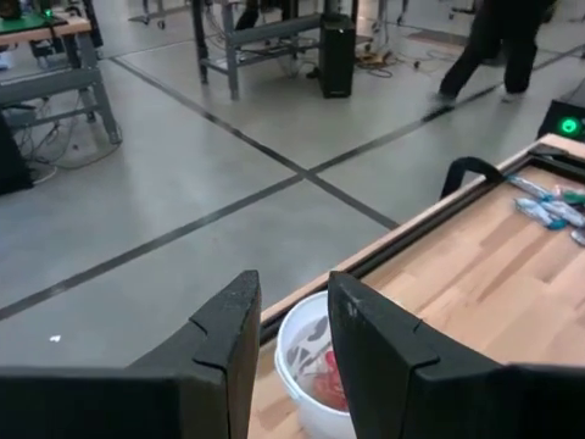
What's the depth to the spot at pixel 421,259 (meters)? Just the number.
0.66
depth of the spot at pixel 9,138
I need it in meters. Just the number.
2.27
please estimate depth for the spot at pixel 321,203
I need it in meters. Just the number.
2.31
